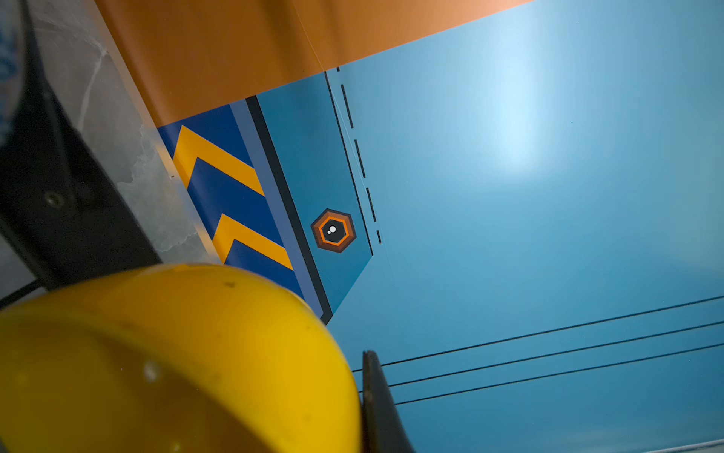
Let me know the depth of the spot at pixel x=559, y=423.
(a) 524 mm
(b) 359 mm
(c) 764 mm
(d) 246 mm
(b) 359 mm
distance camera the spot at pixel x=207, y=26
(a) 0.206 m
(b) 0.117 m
(a) 0.206 m
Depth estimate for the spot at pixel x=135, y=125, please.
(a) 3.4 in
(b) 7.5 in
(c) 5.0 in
(b) 7.5 in
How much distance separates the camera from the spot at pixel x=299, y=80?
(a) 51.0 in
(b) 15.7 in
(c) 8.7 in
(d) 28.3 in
(c) 8.7 in
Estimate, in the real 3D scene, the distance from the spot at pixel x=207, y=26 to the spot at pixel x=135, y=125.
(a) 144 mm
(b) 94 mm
(b) 94 mm
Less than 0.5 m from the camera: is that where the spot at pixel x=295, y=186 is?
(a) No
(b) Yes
(b) Yes
